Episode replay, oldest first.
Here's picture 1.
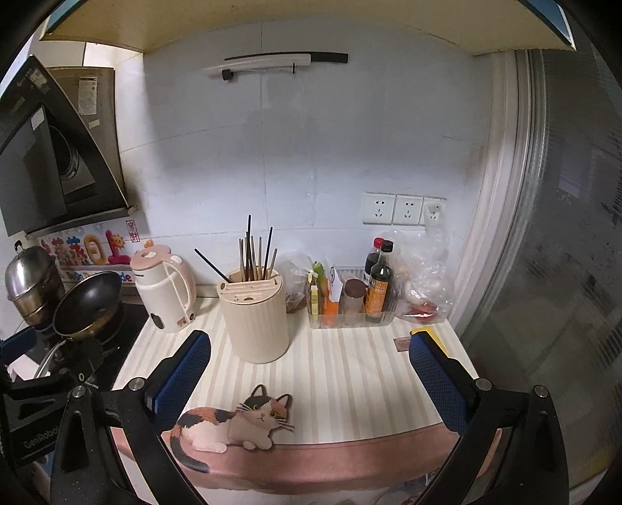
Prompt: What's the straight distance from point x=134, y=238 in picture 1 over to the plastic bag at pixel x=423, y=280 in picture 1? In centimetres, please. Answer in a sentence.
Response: The distance is about 92.0 cm.

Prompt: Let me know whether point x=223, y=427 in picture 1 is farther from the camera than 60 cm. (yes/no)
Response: No

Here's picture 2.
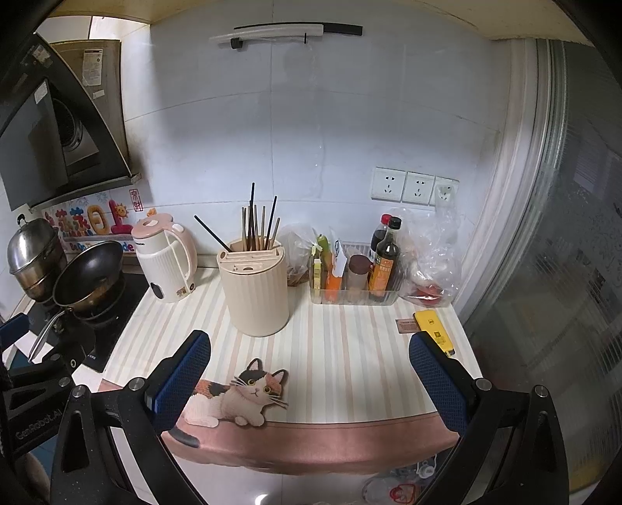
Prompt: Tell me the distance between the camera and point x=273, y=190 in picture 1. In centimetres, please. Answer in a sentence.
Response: The camera is 60.4 cm from point x=273, y=190 in picture 1.

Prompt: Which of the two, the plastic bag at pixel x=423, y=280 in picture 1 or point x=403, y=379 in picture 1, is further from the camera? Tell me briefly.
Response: Looks like the plastic bag at pixel x=423, y=280 in picture 1.

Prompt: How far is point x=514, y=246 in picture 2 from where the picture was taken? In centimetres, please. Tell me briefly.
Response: Roughly 48.5 cm from the viewpoint.

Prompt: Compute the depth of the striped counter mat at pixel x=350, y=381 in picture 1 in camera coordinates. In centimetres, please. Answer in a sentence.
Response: I'd say 52.1 cm.

